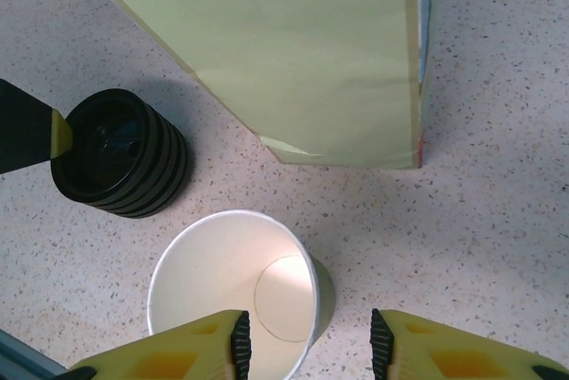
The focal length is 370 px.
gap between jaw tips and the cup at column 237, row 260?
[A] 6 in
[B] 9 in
A
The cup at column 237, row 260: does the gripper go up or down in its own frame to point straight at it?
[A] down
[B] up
A
